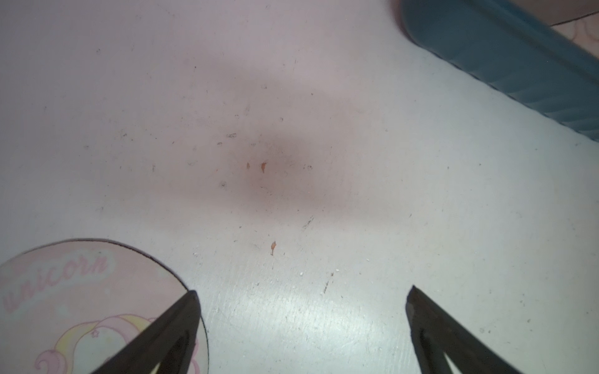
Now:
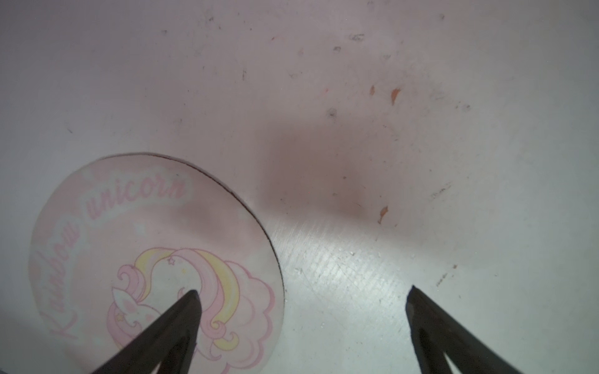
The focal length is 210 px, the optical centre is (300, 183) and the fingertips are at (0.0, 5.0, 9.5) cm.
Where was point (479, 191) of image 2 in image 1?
[333, 218]
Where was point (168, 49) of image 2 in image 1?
[89, 158]
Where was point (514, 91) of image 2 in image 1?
[334, 154]
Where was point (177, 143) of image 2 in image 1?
[99, 226]
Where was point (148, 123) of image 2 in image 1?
[71, 214]
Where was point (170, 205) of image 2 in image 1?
[94, 280]
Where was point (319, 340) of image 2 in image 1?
[244, 369]
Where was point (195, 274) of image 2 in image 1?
[120, 340]
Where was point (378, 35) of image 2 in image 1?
[245, 133]
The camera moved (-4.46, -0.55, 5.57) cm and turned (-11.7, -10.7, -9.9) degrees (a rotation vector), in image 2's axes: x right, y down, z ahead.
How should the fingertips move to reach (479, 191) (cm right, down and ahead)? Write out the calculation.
Match in image 1: (333, 218)
Lens distortion: small
Corrected for the turn = (333, 218) rotated by (11.7, 10.7, 9.9) degrees = (371, 184)
Shift in x = 371 - 479 = -108 px
Pixels from centre = 371 - 300 = 71 px
Depth = (focal length * move right - pixels from centre * move ahead) / shift = (210 * (-4.46) - 71 * 5.57) / (-108) = (-936.6 - 395.47) / (-108) = -1332.07 / (-108) = 12.3 cm
Right of the camera = (x - centre x) * depth / focal length = (479 - 300) * 12.3 / 210 = 10.5 cm
Down from the camera = (y - centre y) * depth / focal length = (191 - 183) * 12.3 / 210 = 0.5 cm
From the fingertips = (right, down, depth) - fingertips = (10.5, 0.5, 12.3) - (0.0, 5.0, 9.5) = (10.5, -4.5, 2.8) cm
Between the fingers? no
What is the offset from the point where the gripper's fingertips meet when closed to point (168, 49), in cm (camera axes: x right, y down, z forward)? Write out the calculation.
Match in image 1: (89, 158)
Lens distortion: small, but non-square pixels can throw off triangulation
Depth by eye ≈ 11.7 cm
Right of the camera ≈ -7.4 cm
Down from the camera ≈ -7.0 cm
From the fingertips = (right, down, depth) - fingertips = (-7.4, -7.0, 11.7) - (0.0, 5.0, 9.5) = (-7.4, -12.0, 2.2) cm
Between the fingers? no
